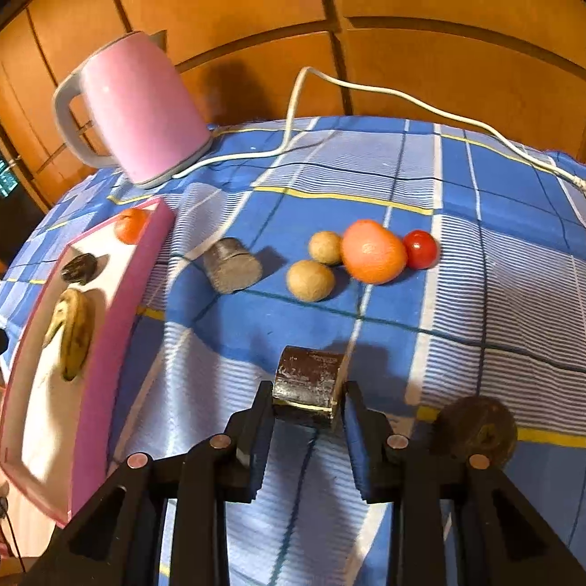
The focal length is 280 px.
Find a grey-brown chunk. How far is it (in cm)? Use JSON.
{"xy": [231, 271], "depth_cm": 16.9}
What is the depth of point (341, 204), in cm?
21.7
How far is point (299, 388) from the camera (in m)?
0.106
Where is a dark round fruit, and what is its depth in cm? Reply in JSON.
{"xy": [476, 428], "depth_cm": 9.7}
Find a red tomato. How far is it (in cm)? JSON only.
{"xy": [420, 249], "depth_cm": 16.1}
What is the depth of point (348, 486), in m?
0.112
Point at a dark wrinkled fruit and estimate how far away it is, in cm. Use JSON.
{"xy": [80, 268], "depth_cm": 21.9}
